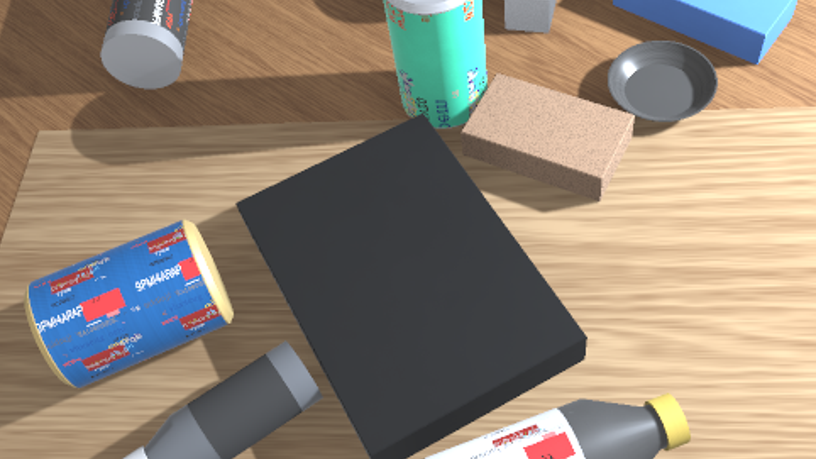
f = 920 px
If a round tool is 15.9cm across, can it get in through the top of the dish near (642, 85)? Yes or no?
no
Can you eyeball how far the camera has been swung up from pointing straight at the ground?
34°
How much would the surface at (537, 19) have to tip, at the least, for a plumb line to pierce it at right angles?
90°
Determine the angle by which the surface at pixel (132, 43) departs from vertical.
1°
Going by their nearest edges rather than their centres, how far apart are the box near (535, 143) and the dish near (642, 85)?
1.0cm
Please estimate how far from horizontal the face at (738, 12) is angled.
1°
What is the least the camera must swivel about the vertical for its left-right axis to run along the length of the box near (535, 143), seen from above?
28°
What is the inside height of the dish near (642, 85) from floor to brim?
1.2cm
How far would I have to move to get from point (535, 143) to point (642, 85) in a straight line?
11.2cm
